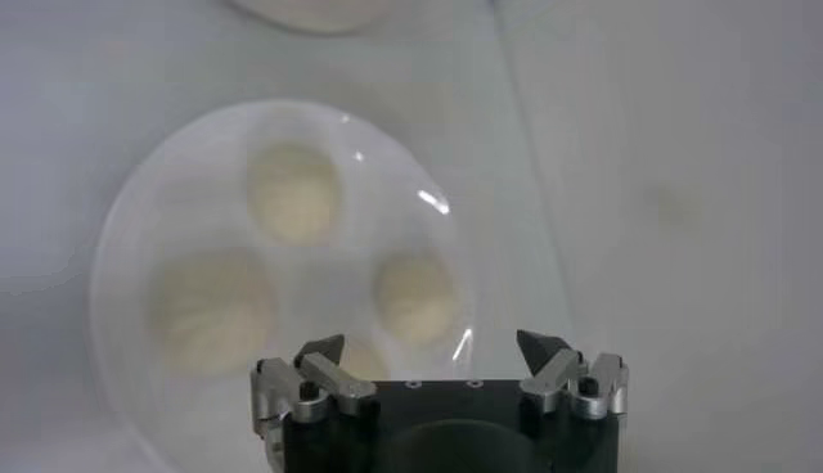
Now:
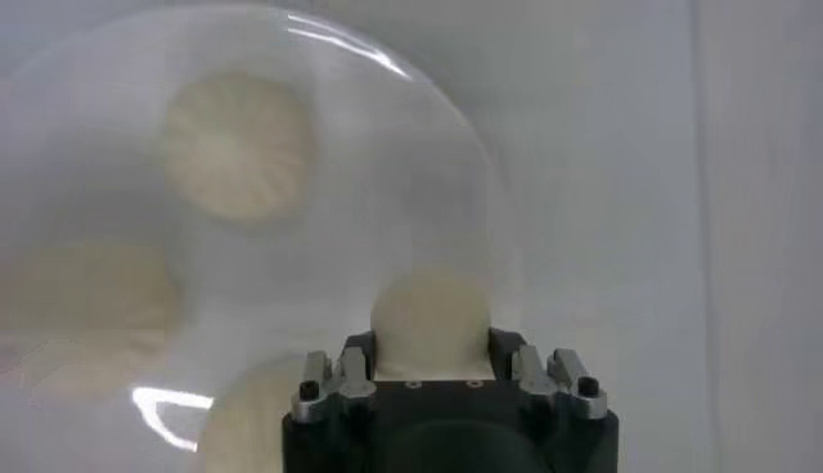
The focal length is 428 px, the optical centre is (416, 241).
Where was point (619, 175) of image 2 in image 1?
[520, 196]
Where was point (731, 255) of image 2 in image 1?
[590, 243]
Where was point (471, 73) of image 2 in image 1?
[428, 135]
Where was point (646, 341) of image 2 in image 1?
[555, 304]
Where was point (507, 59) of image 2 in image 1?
[446, 126]
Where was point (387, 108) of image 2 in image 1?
[387, 157]
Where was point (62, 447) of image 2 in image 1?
[198, 416]
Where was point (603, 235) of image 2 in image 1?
[518, 235]
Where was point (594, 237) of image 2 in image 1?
[514, 237]
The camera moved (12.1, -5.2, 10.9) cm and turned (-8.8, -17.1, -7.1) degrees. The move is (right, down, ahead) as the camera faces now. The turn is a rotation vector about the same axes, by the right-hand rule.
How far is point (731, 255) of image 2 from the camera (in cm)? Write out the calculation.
Match in image 1: (590, 243)
Lens distortion: small
Corrected for the turn = (590, 243) rotated by (8.8, 17.1, 7.1) degrees = (770, 205)
Parallax in y = 205 - 255 = -50 px
Pixels from centre = 205 - 241 = -36 px
Depth = (focal length × move down - pixels from centre × move ahead) / parallax = (428 × (-5.2) - (-36) × 10.9) / (-50) = (-2225.6 - (-392.4)) / (-50) = -1833.2 / (-50) = 36.7 cm
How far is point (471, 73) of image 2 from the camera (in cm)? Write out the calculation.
Match in image 1: (428, 135)
Lens distortion: small
Corrected for the turn = (428, 135) rotated by (8.8, 17.1, 7.1) degrees = (585, 64)
Parallax in x = 585 - 471 = 114 px
Pixels from centre = 585 - 416 = 169 px
Depth = (focal length × move right - pixels from centre × move ahead) / parallax = (428 × 12.1 - 169 × 10.9) / 114 = (5178.8 - 1842.1) / 114 = 3336.7 / 114 = 29.3 cm
